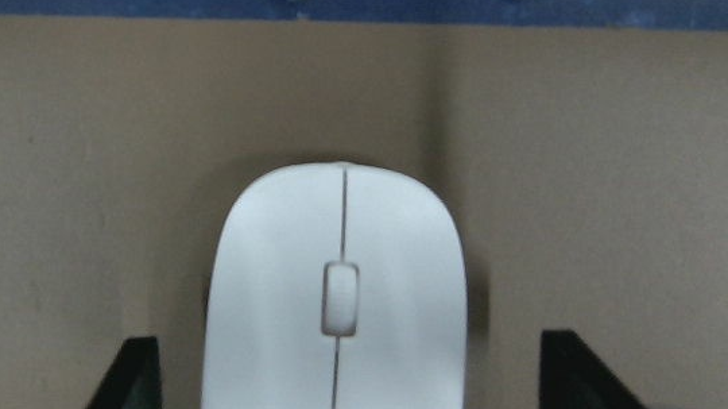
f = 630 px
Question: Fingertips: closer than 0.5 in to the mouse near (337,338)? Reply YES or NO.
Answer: NO

